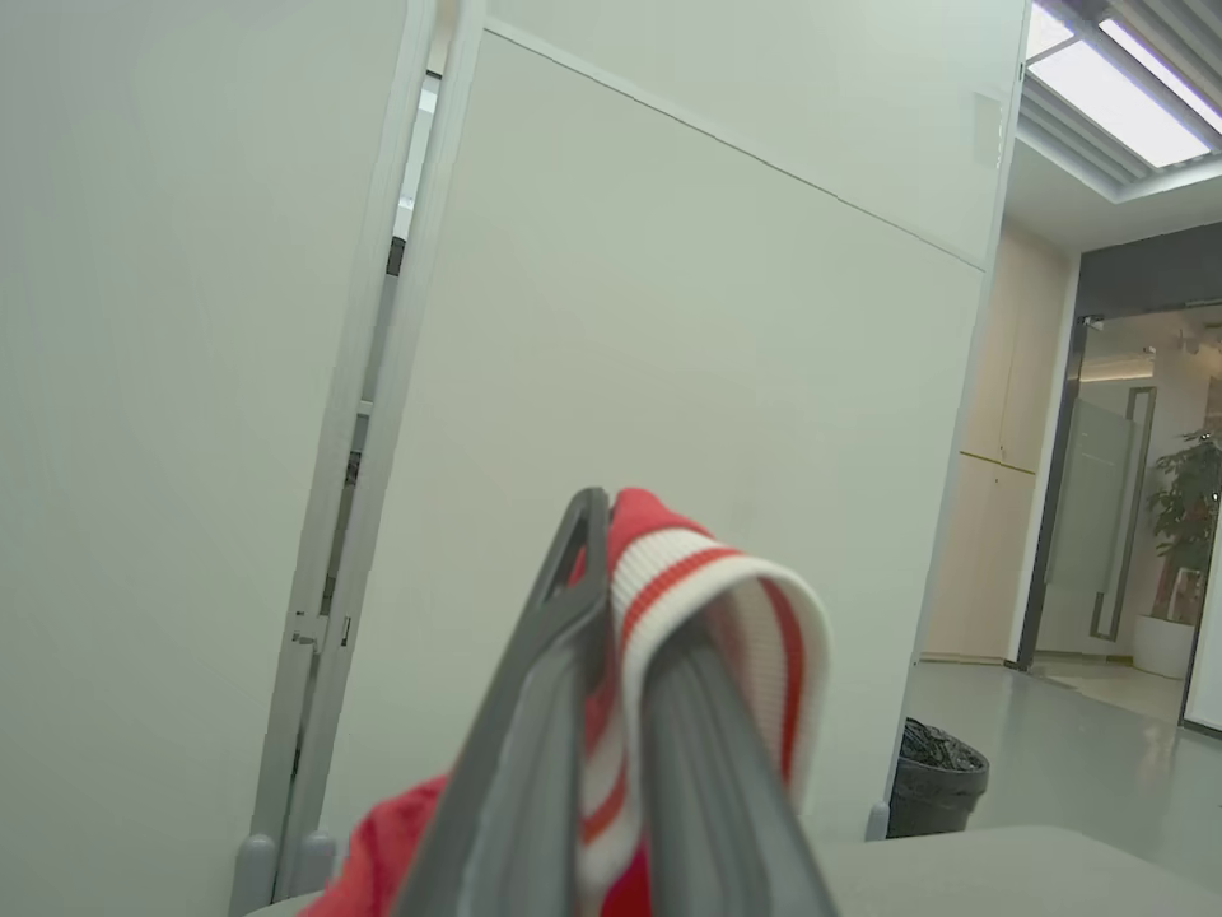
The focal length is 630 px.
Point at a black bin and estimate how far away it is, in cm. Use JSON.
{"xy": [941, 781], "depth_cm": 116.6}
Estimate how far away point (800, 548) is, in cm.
101.3
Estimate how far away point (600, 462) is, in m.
0.864
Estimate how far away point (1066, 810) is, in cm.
188.6
